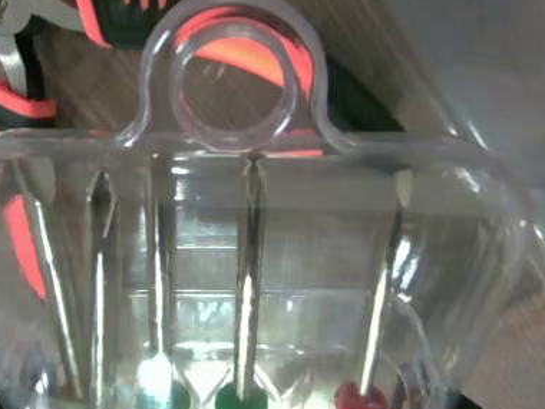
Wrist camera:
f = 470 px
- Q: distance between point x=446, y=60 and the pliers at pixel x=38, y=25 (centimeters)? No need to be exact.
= 11
